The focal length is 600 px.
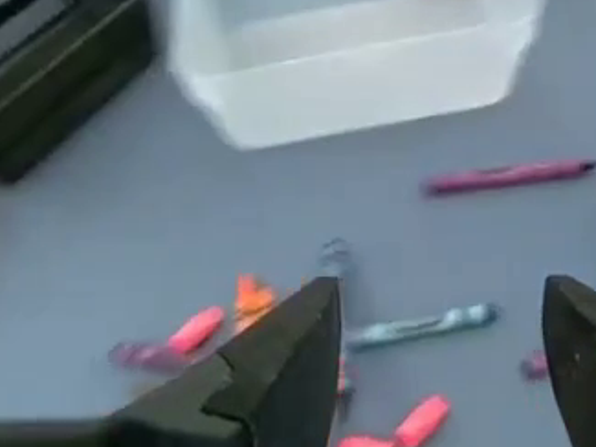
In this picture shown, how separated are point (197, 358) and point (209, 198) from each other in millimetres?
93

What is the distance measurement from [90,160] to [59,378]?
0.131m

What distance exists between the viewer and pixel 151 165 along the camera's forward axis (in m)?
0.360

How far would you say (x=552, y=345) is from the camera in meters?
0.096

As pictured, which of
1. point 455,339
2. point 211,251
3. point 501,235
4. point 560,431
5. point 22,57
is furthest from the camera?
point 22,57

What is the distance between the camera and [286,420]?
7.2cm

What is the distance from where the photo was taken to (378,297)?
28.9cm

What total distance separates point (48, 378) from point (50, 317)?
3.2 centimetres

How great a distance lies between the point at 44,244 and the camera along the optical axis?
346 millimetres

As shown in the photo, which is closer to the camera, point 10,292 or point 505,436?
point 505,436

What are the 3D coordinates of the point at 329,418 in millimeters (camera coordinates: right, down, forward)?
(5, 30, 92)

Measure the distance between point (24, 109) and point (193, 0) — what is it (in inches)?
4.36

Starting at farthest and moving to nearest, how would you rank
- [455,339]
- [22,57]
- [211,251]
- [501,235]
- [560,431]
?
[22,57] > [211,251] > [501,235] > [455,339] > [560,431]

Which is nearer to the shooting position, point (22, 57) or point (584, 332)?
point (584, 332)

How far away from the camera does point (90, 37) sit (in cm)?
35.9

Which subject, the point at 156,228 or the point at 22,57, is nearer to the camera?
the point at 156,228

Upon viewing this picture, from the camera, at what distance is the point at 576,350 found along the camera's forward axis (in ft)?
0.279

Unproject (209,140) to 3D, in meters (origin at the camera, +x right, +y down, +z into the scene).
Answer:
(-0.050, -0.049, 0.361)

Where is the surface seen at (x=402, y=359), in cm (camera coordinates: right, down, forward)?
(4.8, 6.3, 27.1)

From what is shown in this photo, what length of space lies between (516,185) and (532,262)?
0.046m

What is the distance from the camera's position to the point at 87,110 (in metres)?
0.388

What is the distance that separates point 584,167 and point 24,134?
1.021ft

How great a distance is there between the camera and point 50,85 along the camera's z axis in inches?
14.03
